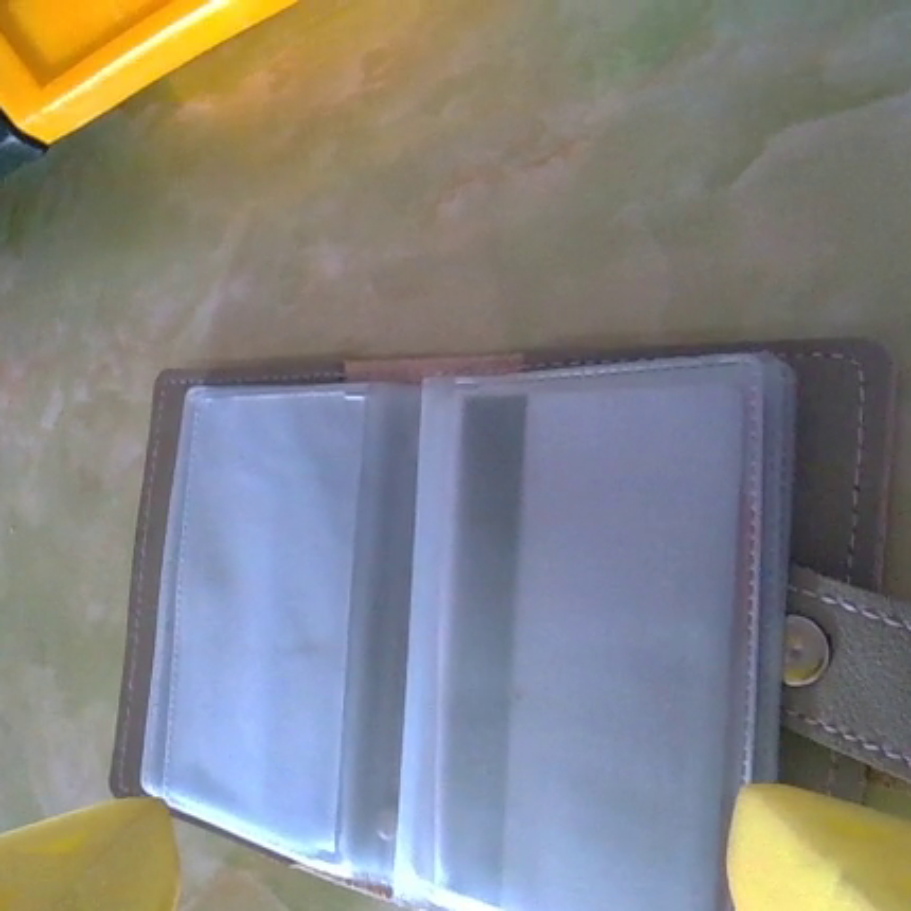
<question>Taking min over x of the image's centre point and the metal snap located at [806, 651], which would be picked, the object or the centre?</question>
<answer>The centre.</answer>
<question>Is the metal snap located at [806, 651] closer to the left or right edge of the photo?</question>
<answer>Right.</answer>
